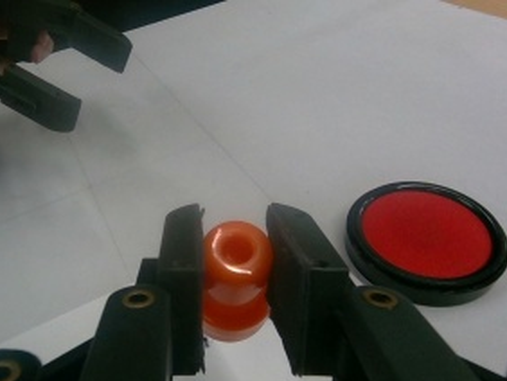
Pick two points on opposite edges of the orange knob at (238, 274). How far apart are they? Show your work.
Actual size ≈ 3.0 cm
Edge pixels: (238, 221), (238, 340)
Size in the image = 340 − 221 = 119 px
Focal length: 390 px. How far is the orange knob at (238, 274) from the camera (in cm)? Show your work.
Distance from the camera = focal length × actual size ÷ size in the image = 390 × 3.0 ÷ 119 = 9.8 cm
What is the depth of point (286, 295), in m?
0.082
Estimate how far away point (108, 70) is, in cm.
38.2
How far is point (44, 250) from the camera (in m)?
0.227
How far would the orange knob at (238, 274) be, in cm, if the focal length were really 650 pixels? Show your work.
Distance from the camera = focal length × actual size ÷ size in the image = 650 × 3.0 ÷ 119 = 16.4 cm
